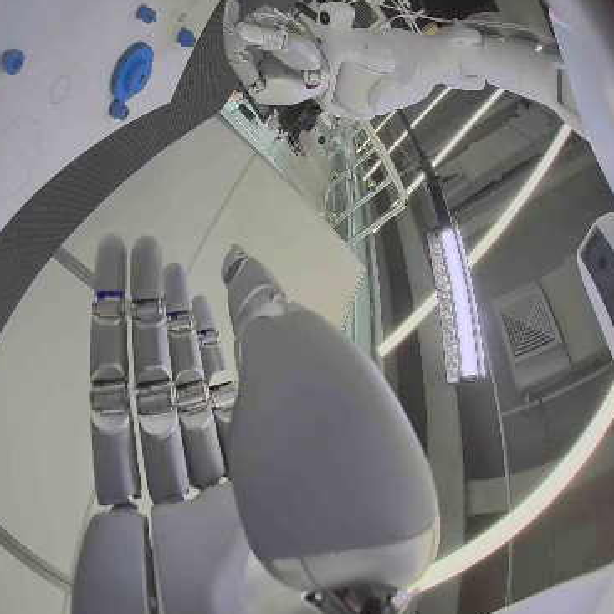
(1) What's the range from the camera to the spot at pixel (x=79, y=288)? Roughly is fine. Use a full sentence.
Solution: The distance from the camera to the spot at pixel (x=79, y=288) is 57 centimeters.
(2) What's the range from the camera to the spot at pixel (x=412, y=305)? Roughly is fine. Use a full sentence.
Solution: The distance from the camera to the spot at pixel (x=412, y=305) is 254 centimeters.
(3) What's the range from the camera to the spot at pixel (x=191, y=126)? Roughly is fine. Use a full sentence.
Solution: The distance from the camera to the spot at pixel (x=191, y=126) is 51 centimeters.
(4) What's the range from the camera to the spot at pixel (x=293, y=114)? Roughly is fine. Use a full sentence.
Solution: The distance from the camera to the spot at pixel (x=293, y=114) is 167 centimeters.
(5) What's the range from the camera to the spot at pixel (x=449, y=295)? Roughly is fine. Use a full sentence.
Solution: The distance from the camera to the spot at pixel (x=449, y=295) is 62 centimeters.
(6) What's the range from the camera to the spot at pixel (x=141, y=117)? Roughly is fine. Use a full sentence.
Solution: The distance from the camera to the spot at pixel (x=141, y=117) is 26 centimeters.
